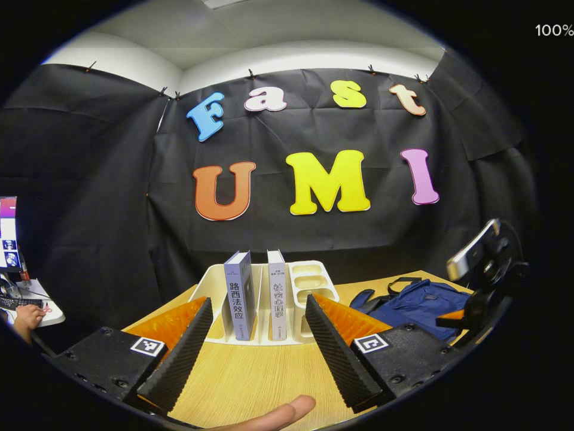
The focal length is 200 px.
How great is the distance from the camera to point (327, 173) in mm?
801

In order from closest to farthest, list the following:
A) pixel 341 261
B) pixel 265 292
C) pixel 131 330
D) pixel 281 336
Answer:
pixel 131 330, pixel 281 336, pixel 265 292, pixel 341 261

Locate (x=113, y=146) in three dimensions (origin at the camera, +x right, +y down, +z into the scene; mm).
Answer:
(-880, -424, 600)

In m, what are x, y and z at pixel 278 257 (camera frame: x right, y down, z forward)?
(-0.018, 0.107, 0.417)

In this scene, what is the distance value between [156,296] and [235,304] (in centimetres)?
70.5

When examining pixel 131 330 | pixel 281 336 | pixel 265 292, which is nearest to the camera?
pixel 131 330

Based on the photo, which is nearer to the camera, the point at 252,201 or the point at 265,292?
the point at 265,292

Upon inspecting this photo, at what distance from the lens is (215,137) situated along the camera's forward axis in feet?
2.78

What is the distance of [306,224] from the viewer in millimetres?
793

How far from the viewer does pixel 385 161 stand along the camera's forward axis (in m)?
0.73

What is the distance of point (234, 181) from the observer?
813mm

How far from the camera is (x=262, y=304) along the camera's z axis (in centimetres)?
51.8

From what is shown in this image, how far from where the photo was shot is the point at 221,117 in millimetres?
878

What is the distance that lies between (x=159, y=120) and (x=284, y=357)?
148.0 cm

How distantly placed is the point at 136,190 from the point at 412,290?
48.38 inches

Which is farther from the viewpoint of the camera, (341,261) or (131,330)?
(341,261)

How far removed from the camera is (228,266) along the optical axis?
352 mm

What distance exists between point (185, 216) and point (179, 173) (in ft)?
0.85

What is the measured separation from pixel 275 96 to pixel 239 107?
21.4cm

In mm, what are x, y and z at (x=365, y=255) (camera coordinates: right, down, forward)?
(339, 191, 740)

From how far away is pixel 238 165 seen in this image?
813 mm

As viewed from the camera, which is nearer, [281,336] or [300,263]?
[281,336]

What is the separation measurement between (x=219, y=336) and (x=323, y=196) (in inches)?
27.02
